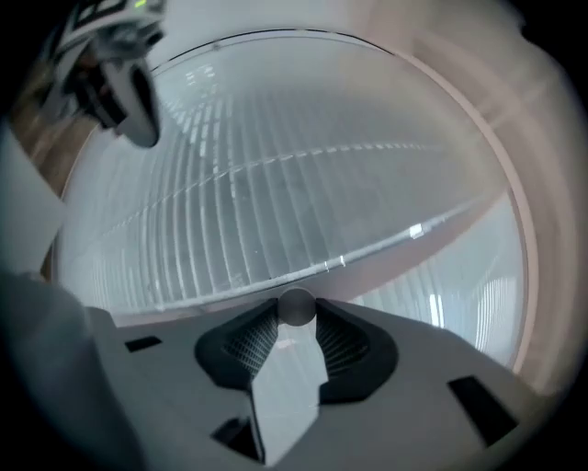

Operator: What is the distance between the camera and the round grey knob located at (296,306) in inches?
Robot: Around 4.3 in
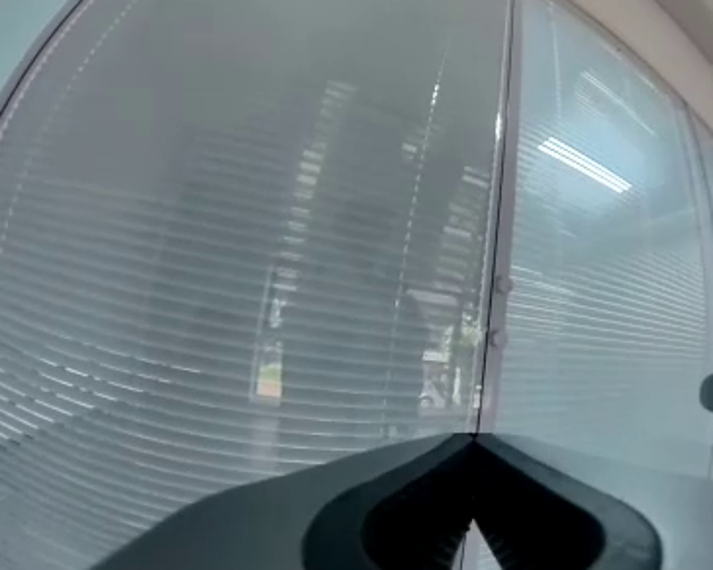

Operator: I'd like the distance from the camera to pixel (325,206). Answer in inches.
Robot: Around 21.0 in
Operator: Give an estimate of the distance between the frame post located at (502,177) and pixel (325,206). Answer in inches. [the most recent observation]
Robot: Around 14.7 in
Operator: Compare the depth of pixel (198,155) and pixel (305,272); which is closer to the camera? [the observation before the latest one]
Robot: Pixel (305,272)
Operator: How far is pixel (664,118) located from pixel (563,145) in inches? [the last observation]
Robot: Around 35.4 in
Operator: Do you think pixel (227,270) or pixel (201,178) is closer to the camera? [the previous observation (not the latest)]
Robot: Pixel (227,270)
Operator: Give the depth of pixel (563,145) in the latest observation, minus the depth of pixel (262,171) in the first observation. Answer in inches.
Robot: 17.1 in
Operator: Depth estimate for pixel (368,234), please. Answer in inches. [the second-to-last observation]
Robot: Around 6.5 in
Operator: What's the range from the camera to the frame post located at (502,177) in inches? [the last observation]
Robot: Around 22.0 in
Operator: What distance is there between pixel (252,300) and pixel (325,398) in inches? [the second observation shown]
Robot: Around 7.8 in
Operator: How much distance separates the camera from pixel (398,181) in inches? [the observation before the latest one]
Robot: Around 7.3 in
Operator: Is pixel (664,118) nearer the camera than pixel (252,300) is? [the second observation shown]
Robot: No
